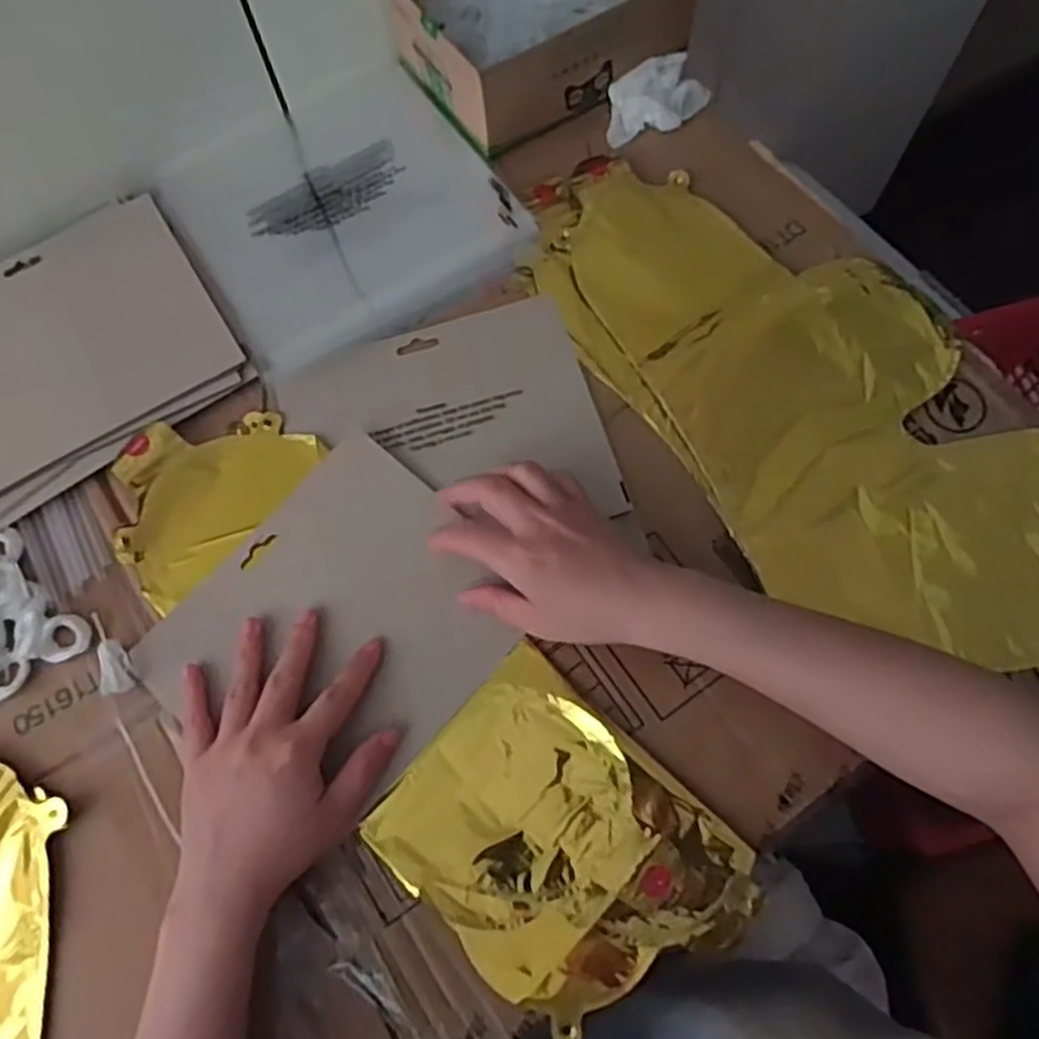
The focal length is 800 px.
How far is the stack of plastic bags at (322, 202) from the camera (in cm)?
57.2
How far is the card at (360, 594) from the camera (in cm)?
46.5
